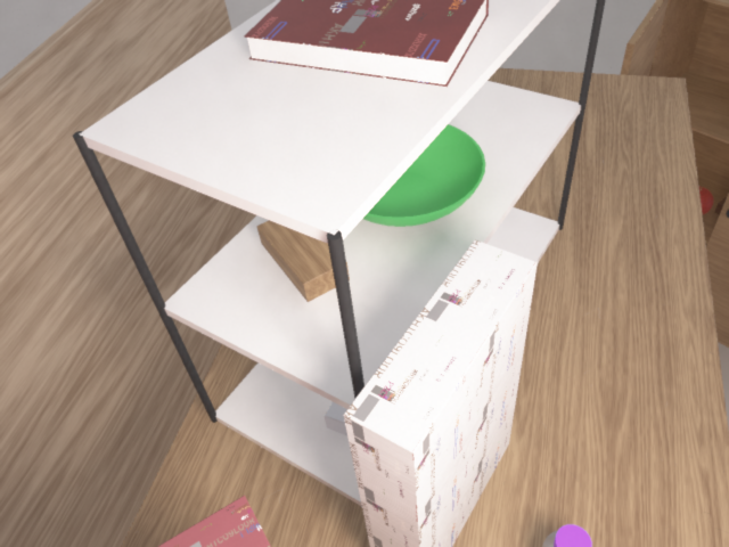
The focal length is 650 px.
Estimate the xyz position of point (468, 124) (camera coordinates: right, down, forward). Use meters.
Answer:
(0.128, -0.182, 0.799)

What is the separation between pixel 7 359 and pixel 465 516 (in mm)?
645

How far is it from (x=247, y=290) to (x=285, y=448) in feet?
0.688

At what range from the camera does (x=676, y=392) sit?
29.92 inches

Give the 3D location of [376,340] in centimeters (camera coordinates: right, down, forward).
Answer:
(1.1, 6.0, 58.5)

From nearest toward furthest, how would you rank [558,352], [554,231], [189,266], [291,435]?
[291,435] < [558,352] < [554,231] < [189,266]

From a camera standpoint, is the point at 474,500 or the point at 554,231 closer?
the point at 474,500

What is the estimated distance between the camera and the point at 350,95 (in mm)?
496

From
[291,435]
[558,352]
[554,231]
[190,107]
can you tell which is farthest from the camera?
[554,231]

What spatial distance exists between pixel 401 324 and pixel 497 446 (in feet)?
0.601

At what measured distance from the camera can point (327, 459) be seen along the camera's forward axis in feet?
2.386

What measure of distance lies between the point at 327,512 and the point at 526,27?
51.5 centimetres

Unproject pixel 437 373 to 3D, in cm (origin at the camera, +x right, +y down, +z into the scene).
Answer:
(5.1, 7.0, 45.6)

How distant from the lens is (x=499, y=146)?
765mm

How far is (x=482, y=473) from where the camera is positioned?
2.150ft

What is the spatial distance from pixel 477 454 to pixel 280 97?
0.358m

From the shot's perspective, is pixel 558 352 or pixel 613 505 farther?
pixel 558 352

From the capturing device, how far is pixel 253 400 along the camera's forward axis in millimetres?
789

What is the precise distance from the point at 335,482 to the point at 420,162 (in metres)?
0.367

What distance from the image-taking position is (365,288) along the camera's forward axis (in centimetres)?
62.9

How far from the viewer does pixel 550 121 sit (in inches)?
31.10

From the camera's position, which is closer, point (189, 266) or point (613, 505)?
point (613, 505)

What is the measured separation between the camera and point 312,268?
2.022ft
